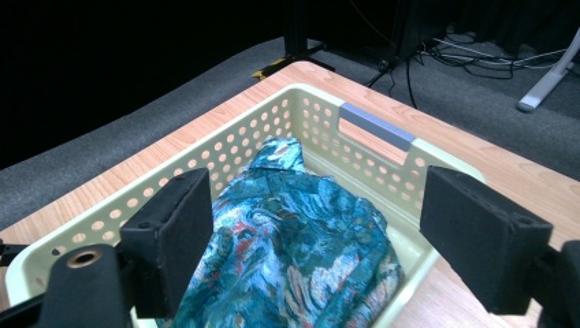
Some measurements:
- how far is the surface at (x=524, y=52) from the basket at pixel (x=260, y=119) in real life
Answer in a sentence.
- In the real scene, the basket at pixel (x=260, y=119) and the surface at (x=524, y=52) are separated by 2.02 meters, point to point.
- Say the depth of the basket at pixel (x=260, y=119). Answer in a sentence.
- The camera is separated from the basket at pixel (x=260, y=119) by 0.31 meters.
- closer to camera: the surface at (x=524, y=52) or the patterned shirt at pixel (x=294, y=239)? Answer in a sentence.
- The nearer to the camera, of the surface at (x=524, y=52) and the patterned shirt at pixel (x=294, y=239), is the patterned shirt at pixel (x=294, y=239).
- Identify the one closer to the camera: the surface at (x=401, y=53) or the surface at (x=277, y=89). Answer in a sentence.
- Between the surface at (x=277, y=89) and the surface at (x=401, y=53), the nearer to the camera turns out to be the surface at (x=277, y=89).
